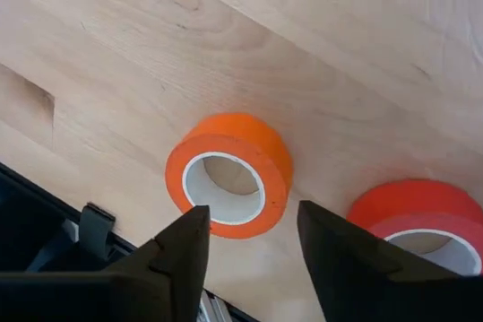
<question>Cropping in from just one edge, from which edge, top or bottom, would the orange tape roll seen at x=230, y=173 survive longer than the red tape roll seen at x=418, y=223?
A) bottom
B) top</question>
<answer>A</answer>
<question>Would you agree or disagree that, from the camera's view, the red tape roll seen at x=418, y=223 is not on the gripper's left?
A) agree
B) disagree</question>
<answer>A</answer>
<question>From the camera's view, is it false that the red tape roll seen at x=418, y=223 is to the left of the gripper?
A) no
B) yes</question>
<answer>B</answer>
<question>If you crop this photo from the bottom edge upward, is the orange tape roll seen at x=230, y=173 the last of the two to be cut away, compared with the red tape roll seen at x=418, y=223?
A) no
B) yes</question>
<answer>B</answer>
